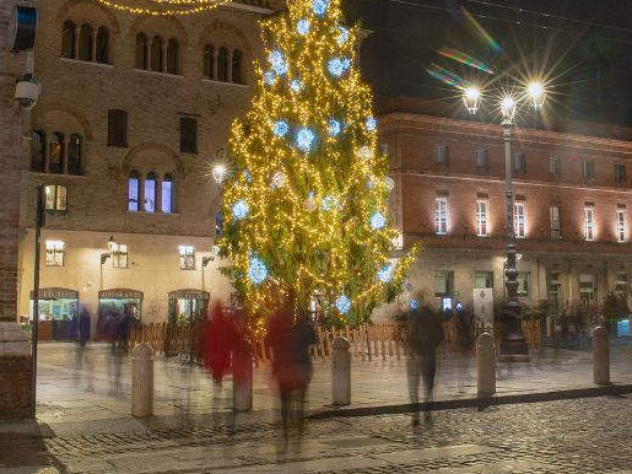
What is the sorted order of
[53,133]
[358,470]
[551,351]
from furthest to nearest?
1. [53,133]
2. [551,351]
3. [358,470]

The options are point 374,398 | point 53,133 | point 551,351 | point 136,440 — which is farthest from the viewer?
point 53,133

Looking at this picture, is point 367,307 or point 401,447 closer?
point 401,447

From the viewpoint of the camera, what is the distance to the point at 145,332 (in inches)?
1108

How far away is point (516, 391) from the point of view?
16465 mm

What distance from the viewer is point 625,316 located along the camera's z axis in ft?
135

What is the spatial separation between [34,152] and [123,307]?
293 inches

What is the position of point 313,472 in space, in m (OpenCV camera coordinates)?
(-0.01, 2.30, 9.26)

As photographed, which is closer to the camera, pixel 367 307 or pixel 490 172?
pixel 367 307

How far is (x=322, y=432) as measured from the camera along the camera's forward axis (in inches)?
484

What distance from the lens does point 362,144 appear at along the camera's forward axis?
82.3ft

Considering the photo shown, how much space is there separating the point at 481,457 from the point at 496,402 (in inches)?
220

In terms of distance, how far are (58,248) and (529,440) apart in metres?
31.1

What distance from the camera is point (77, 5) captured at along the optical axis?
3982 cm

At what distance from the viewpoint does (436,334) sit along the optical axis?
1399 centimetres

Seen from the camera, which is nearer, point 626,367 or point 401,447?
point 401,447

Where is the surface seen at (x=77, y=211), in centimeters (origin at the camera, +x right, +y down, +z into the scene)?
(-990, -110, 3976)

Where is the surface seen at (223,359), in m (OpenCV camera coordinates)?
(-1.37, 1.84, 14.35)

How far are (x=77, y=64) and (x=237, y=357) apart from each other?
28975mm

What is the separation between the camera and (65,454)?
10.6m

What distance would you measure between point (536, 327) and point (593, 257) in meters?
29.4

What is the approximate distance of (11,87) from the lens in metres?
13.5

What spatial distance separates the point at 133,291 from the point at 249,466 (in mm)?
31707
